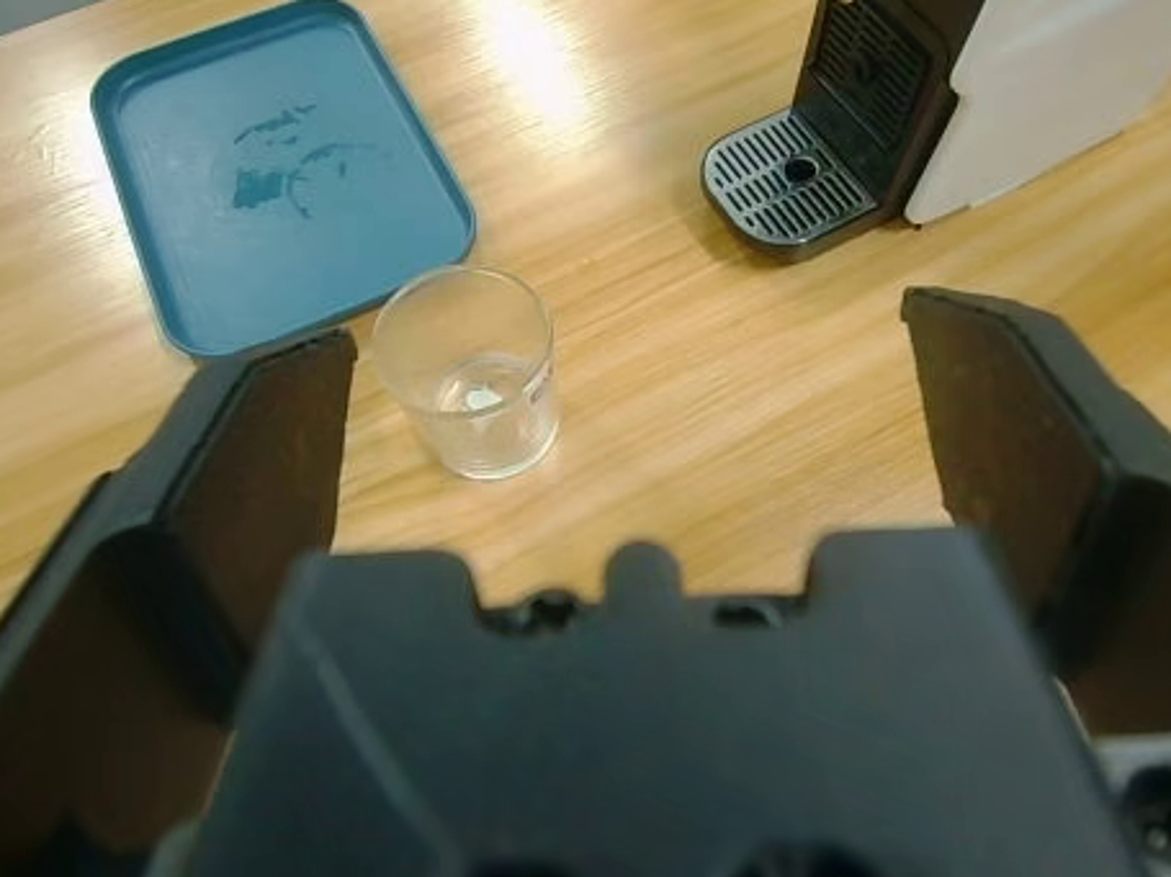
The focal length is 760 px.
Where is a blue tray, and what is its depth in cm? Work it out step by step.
Location: (274, 173)
Edges: (127, 225), (424, 124)
Span in the image = √((424 − 127)² + (225 − 124)²) = 314 px
Physical span ≈ 17.4 cm
Distance = focal length × physical span / span in the image = 760 × 17.4 / 314 = 42.1 cm
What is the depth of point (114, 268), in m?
0.418
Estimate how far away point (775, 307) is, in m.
0.413
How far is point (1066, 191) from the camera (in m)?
0.449
